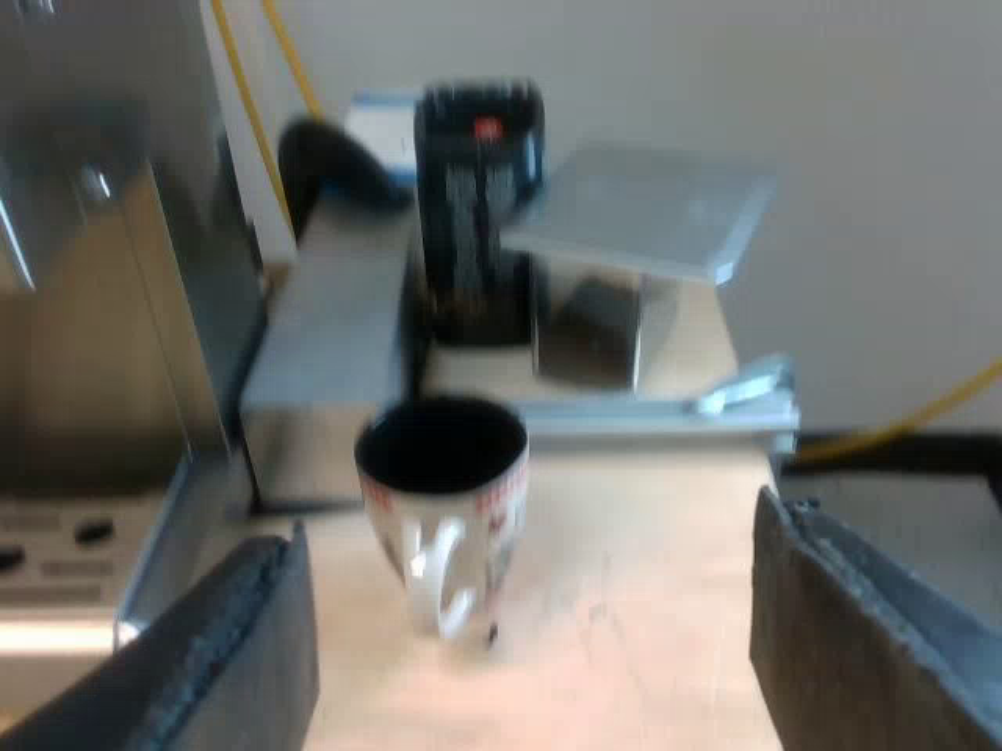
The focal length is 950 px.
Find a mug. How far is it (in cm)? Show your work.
Position in the image: (442, 501)
Opposite edges: (442, 395), (442, 639)
Span in pixels = 639 - 395 = 244 px
Real span ~ 11.7 cm
Depth = focal length * real span / span in pixels = 950 * 11.7 / 244 = 45.6 cm
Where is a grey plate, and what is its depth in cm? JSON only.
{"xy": [642, 212], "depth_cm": 58.7}
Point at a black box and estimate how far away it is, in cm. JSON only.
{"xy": [478, 204], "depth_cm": 60.3}
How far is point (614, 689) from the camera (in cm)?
45.2
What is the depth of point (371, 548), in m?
0.532
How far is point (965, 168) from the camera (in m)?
1.186
